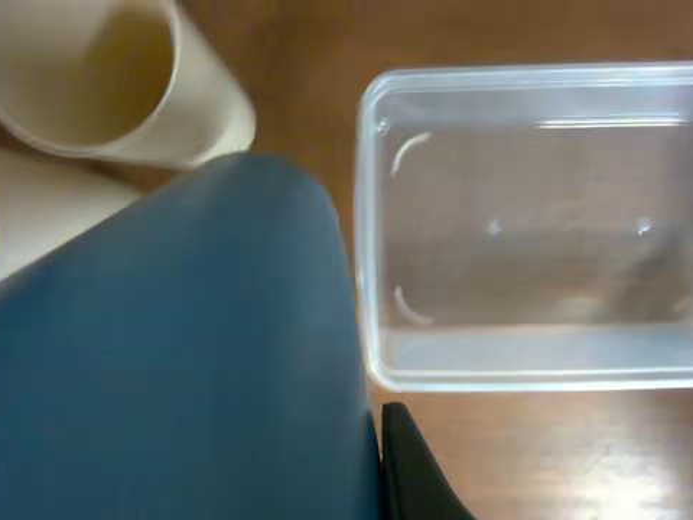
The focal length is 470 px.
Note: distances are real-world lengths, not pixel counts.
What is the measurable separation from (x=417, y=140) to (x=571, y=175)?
0.122 m

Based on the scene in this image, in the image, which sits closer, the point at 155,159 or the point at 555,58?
the point at 155,159

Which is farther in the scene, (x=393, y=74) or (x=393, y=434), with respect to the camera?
(x=393, y=74)

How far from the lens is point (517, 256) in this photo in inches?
14.17

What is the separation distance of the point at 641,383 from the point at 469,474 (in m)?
0.170

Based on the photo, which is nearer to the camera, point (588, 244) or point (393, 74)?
point (393, 74)

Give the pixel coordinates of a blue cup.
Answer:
[133, 360]

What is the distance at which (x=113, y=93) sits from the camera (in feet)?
0.923

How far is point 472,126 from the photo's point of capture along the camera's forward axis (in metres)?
0.353

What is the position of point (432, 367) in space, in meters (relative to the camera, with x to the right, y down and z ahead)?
(0.056, 0.069, 0.300)

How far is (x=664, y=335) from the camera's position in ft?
1.120

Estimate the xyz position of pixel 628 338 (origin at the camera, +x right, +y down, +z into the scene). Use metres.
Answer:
(0.225, 0.063, 0.357)

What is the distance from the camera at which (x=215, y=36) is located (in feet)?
1.187

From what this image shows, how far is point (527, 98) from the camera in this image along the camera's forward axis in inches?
11.69

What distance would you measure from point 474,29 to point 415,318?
0.226 meters

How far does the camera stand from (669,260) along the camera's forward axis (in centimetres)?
35.1

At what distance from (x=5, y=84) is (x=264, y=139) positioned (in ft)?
0.580

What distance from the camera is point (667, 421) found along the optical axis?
0.363 m
